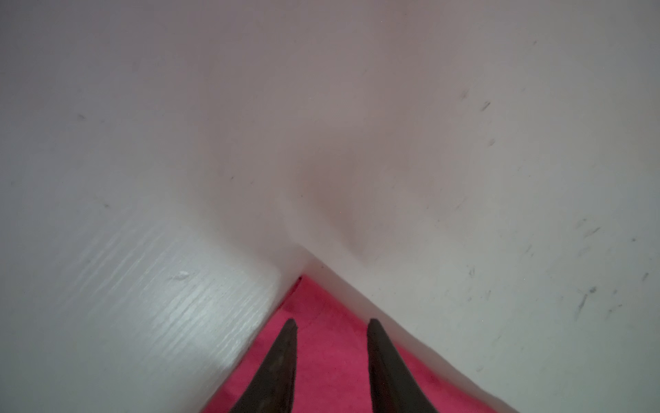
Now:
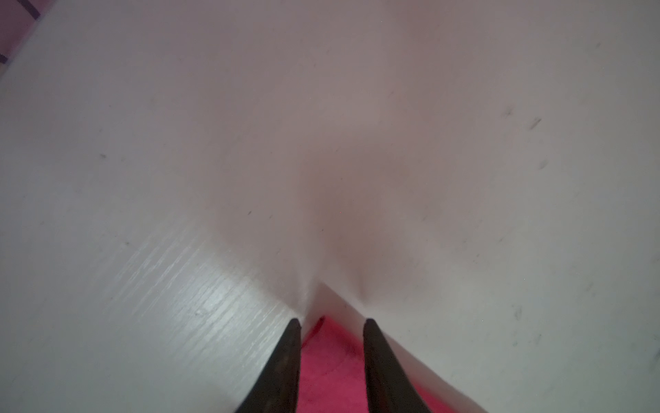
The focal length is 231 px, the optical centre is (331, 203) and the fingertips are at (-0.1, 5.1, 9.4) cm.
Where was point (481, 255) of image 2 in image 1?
[441, 221]
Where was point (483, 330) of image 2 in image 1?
[442, 287]
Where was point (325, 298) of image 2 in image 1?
[303, 260]
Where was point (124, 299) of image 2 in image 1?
[102, 262]
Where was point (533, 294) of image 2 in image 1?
[483, 255]
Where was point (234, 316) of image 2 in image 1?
[216, 277]
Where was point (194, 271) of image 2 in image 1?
[176, 233]
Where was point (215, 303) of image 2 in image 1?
[198, 265]
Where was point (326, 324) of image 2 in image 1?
[304, 282]
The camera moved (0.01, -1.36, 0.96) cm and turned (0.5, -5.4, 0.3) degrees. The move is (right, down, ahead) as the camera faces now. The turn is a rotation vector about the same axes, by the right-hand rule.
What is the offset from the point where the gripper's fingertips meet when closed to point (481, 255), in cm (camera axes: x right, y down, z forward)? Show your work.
In image 1: (441, 221)
Lens distortion: small
With the camera's turn undone = (441, 221) rotated by (-0.5, 5.4, -0.3) degrees = (469, 223)
Shift in y = 223 − 255 = -32 px
Pixels from centre = 223 − 203 = 20 px
Depth = (focal length × move down − pixels from centre × move ahead) / shift = (231 × (-1.36) − 20 × 0.96) / (-32) = (-314.16 − 19.2) / (-32) = -333.36 / (-32) = 10.4 cm
Right of the camera = (x − centre x) × depth / focal length = (481 − 331) × 10.4 / 231 = 6.8 cm
Down from the camera = (y − centre y) × depth / focal length = (255 − 203) × 10.4 / 231 = 2.3 cm
From the fingertips = (right, down, depth) − fingertips = (6.8, 2.3, 10.4) − (-0.1, 5.1, 9.4) = (6.9, -2.8, 1.0) cm
Between the fingers? no
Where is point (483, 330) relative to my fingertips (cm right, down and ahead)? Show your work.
In image 1: (442, 287)
Lens distortion: small
With the camera's turn undone = (442, 287) rotated by (-0.5, 5.4, -0.3) degrees = (471, 293)
Shift in y = 293 − 330 = -37 px
Pixels from centre = 293 − 203 = 90 px
Depth = (focal length × move down − pixels from centre × move ahead) / shift = (231 × (-1.36) − 90 × 0.96) / (-37) = (-314.16 − 86.4) / (-37) = -400.56 / (-37) = 10.8 cm
Right of the camera ≈ 7.1 cm
Down from the camera ≈ 5.6 cm
From the fingertips = (right, down, depth) − fingertips = (7.1, 5.6, 10.8) − (-0.1, 5.1, 9.4) = (7.2, 0.5, 1.4) cm
Between the fingers? no
